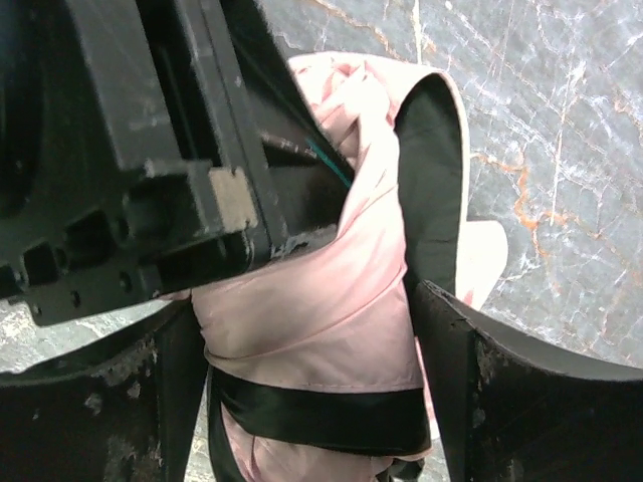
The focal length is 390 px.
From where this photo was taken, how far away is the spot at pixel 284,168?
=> roughly 4.0 inches
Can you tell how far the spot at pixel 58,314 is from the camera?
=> roughly 3.2 inches
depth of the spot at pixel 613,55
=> roughly 8.0 inches
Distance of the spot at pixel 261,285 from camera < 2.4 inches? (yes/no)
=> no
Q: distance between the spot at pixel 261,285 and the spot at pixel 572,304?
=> roughly 6.7 inches
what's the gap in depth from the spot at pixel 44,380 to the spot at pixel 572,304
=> roughly 5.3 inches
